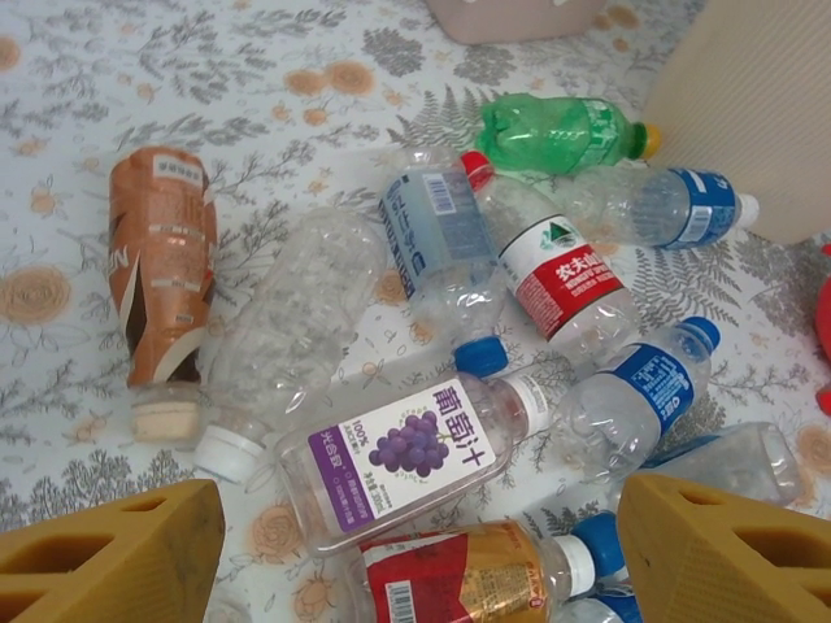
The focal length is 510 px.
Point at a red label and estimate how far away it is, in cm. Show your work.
Location: (573, 279)
Endpoints: (529, 313), (602, 261)
Size in pixels = sqrt((602 - 529)**2 + (313 - 261)**2) = 90 px
Real size ~ 5.7 cm
Depth = focal length * real size / size in pixels = 510 * 5.7 / 90 = 32.3 cm
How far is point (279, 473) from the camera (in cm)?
26.6
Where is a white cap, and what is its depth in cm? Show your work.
Location: (226, 454)
Endpoints: (200, 442), (254, 468)
Size in pixels = sqrt((254 - 200)**2 + (468 - 442)**2) = 60 px
Real size ~ 3.0 cm
Depth = focal length * real size / size in pixels = 510 * 3.0 / 60 = 25.5 cm
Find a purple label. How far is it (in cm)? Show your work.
Location: (342, 479)
Endpoints: (323, 431), (359, 527)
Size in pixels = sqrt((359 - 323)**2 + (527 - 431)**2) = 103 px
Real size ~ 5.1 cm
Depth = focal length * real size / size in pixels = 510 * 5.1 / 103 = 25.3 cm
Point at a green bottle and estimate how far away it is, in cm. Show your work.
Location: (558, 135)
Endpoints: (566, 173), (571, 98)
Size in pixels = sqrt((571 - 566)**2 + (173 - 98)**2) = 75 px
Real size ~ 5.8 cm
Depth = focal length * real size / size in pixels = 510 * 5.8 / 75 = 39.4 cm
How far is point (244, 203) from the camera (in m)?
0.364
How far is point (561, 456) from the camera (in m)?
0.333
